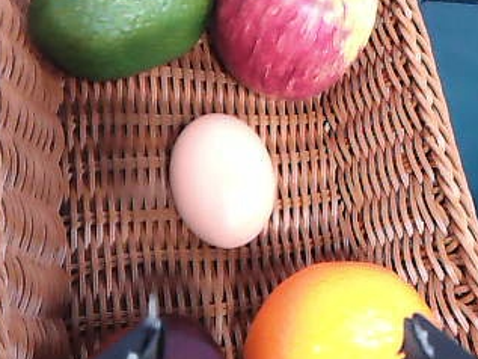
Could you tell me the width of the egg at column 222, row 181? Give it in mm. Answer in JSON.

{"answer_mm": 44}

which one is more distant the basket at column 8, row 190 or the egg at column 222, row 181
Answer in JSON.

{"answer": "egg"}

What depth does the camera see the green fruit at column 122, row 6 at? Give it in mm. Answer in JSON.

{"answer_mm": 274}

Using depth, how far is the basket at column 8, row 190 from the apple at column 294, row 9? Give it in mm. Answer in JSON.

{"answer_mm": 132}

the depth at the apple at column 294, row 9? Give it in mm. Answer in JSON.

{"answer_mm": 283}

